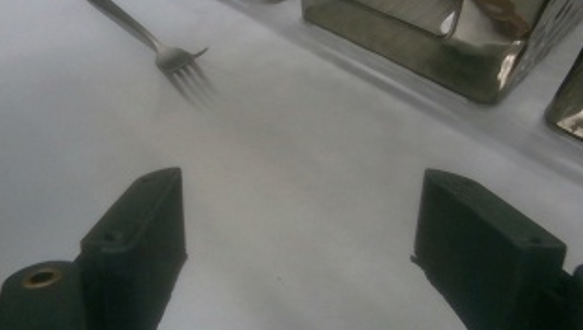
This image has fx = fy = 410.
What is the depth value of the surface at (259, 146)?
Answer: roughly 229 mm
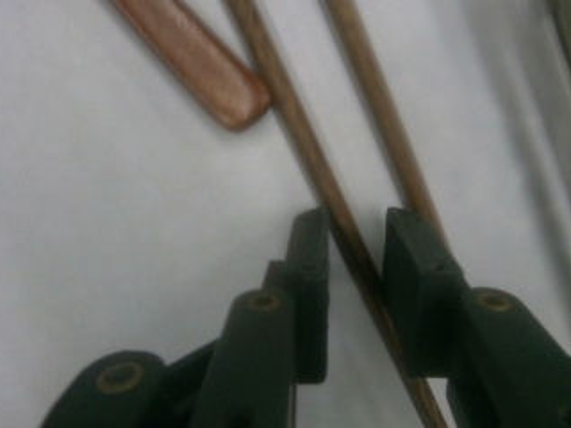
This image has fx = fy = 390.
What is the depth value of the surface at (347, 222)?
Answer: roughly 107 mm
